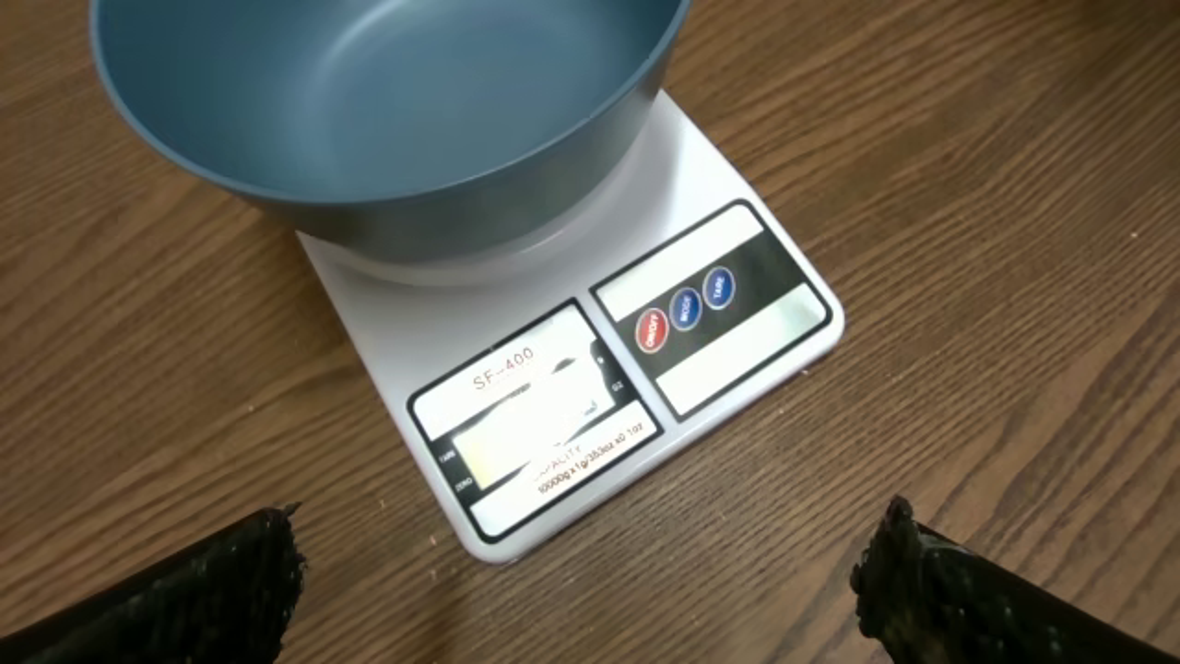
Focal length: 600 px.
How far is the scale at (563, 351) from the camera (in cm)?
21.1
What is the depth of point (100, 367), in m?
0.234
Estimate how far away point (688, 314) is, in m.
0.208
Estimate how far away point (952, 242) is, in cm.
23.4
